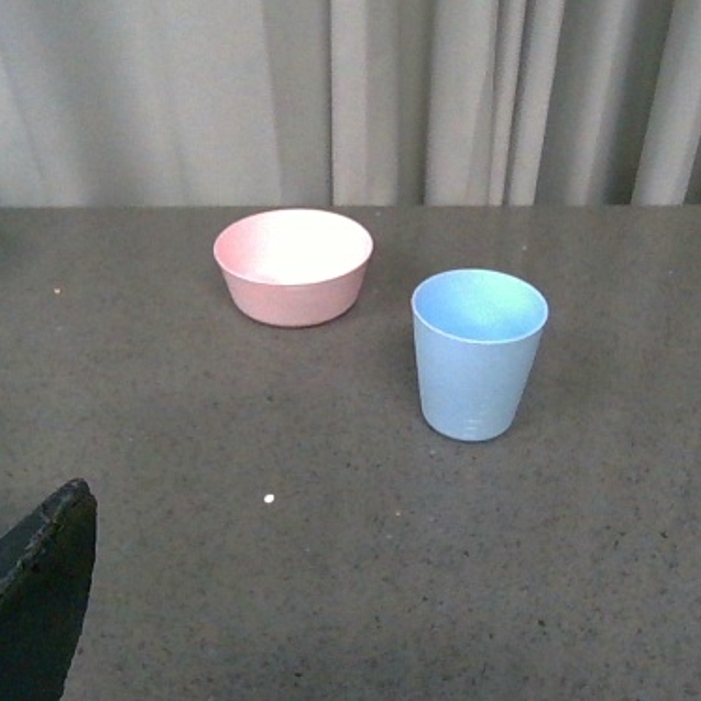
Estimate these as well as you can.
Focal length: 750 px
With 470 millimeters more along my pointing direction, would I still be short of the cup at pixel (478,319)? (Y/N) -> N
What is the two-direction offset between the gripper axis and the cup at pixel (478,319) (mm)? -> right: 79, down: 161
